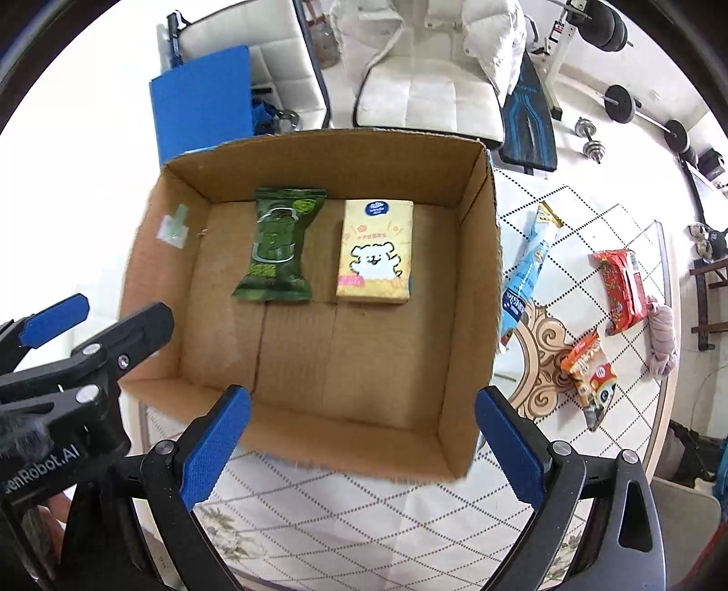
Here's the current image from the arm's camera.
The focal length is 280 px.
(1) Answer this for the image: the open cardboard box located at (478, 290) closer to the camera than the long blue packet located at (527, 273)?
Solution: Yes.
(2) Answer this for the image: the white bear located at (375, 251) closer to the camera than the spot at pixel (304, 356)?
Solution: Yes.
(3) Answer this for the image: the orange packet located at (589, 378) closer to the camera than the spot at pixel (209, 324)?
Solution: Yes.
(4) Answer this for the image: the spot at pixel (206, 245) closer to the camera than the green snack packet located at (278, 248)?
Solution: No.
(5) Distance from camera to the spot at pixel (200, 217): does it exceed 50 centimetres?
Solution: No.
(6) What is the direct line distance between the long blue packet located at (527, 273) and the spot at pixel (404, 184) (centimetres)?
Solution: 15.3 centimetres.
